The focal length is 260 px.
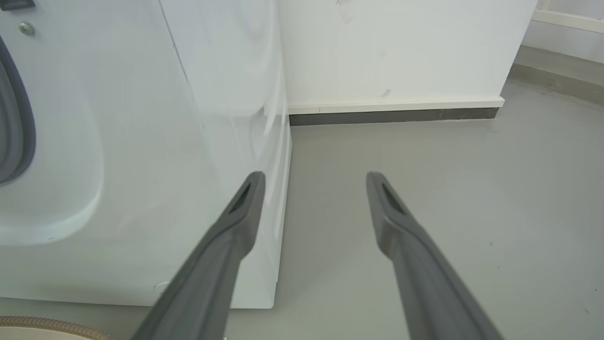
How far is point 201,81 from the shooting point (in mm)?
184

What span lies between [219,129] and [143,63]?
0.073 m

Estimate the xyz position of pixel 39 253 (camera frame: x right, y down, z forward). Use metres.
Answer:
(-0.337, 0.108, 0.327)

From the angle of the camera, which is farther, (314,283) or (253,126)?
(314,283)

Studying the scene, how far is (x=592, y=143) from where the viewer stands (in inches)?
28.18

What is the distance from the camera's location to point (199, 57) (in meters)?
0.180

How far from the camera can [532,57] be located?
1063mm

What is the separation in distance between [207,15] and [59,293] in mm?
522

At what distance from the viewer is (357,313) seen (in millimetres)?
444

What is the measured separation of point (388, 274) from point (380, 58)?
1.887ft

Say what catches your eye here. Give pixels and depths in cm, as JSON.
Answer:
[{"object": "dark baseboard", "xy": [391, 116], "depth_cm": 84.4}]

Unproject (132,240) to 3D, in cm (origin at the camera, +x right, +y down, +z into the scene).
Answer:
(-19.1, 7.9, 29.3)

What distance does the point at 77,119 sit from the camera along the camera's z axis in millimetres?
206

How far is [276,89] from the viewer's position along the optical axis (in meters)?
0.533

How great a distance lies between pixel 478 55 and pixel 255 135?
0.737 metres

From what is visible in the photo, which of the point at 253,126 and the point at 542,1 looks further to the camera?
the point at 542,1

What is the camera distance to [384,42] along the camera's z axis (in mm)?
698

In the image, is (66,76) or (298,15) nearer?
(66,76)
